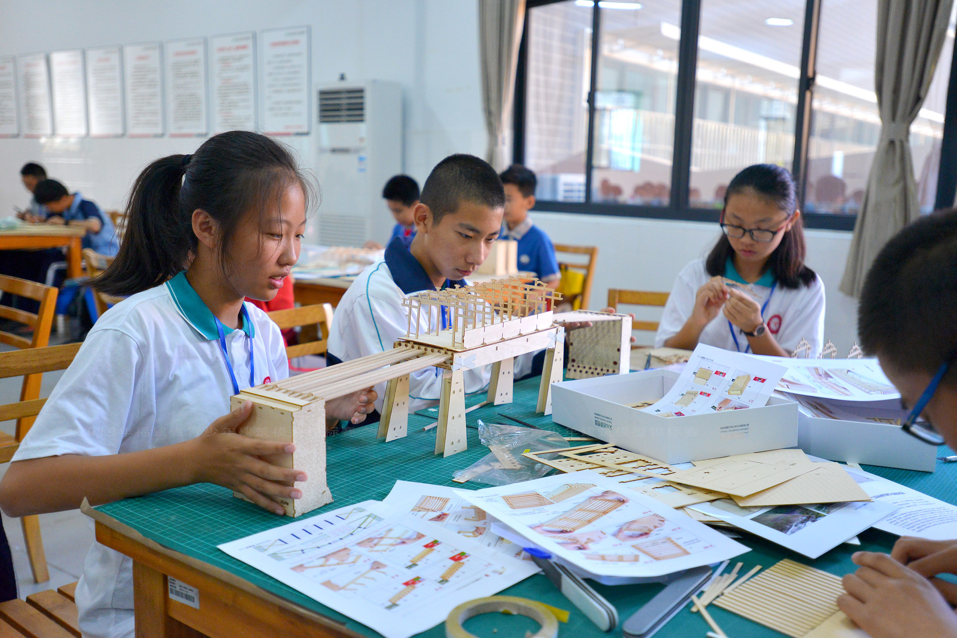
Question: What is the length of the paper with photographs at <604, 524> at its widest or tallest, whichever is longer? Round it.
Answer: 0.3 metres

